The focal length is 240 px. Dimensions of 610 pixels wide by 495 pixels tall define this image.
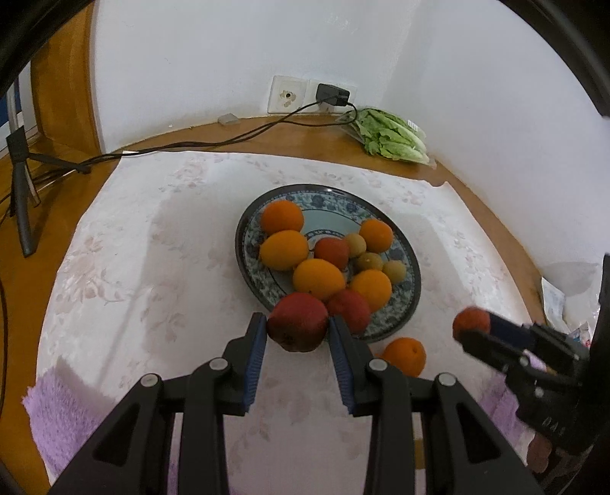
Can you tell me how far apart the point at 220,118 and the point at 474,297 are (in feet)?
1.65

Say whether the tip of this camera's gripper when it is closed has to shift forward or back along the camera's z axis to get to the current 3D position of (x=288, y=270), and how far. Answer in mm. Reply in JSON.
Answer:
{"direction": "forward", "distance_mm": 58}

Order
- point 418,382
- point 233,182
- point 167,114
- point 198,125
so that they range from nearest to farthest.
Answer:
point 418,382 → point 233,182 → point 167,114 → point 198,125

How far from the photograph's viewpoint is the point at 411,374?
0.453 feet

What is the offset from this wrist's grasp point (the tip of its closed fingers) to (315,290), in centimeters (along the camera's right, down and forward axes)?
(1.4, -1.4, 2.8)

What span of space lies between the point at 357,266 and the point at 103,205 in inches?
10.95

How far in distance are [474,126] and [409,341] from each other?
634mm

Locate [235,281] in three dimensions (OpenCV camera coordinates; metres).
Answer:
(-0.047, 0.017, 0.180)

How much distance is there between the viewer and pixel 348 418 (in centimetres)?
13.4

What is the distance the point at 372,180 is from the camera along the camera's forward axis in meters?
0.34

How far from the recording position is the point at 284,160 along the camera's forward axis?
0.32m

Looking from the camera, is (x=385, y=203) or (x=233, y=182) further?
(x=385, y=203)

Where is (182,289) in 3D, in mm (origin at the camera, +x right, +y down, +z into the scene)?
(-86, 22, 164)

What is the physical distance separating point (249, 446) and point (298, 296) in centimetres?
10.3

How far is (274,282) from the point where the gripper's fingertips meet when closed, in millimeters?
55

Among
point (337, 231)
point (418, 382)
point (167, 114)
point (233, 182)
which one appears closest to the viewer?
point (418, 382)

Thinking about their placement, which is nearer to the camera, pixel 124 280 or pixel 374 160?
pixel 124 280

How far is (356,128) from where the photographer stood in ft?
1.32

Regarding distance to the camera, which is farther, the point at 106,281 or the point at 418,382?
the point at 106,281

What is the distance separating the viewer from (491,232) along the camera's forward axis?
1.258 feet

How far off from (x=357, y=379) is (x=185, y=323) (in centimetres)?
12.7

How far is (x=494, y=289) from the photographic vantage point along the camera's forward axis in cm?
25.2

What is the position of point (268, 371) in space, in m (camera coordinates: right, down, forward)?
(-0.018, 0.075, 0.145)

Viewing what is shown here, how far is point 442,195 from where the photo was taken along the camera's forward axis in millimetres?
378

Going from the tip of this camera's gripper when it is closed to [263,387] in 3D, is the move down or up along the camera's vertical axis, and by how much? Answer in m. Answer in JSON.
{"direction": "down", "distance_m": 0.049}

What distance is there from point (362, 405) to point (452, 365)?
0.590ft

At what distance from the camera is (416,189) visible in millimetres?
355
